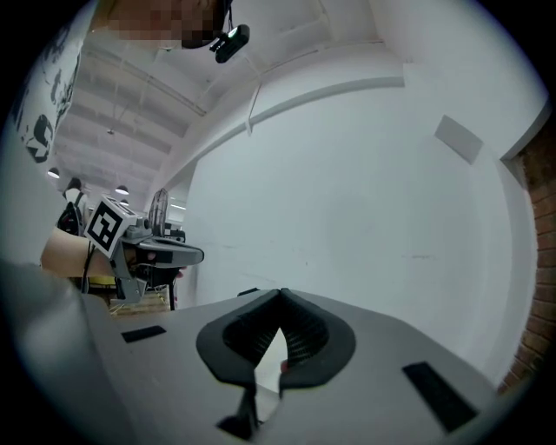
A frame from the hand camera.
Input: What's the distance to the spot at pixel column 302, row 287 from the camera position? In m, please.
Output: 0.604
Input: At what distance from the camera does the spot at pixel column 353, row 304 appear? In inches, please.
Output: 18.6
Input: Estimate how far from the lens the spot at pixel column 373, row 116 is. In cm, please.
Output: 56.7
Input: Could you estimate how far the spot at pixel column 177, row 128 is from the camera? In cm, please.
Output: 270.0
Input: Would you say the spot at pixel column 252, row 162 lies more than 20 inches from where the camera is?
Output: Yes.
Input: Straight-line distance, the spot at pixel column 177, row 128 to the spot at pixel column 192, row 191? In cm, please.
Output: 306.9
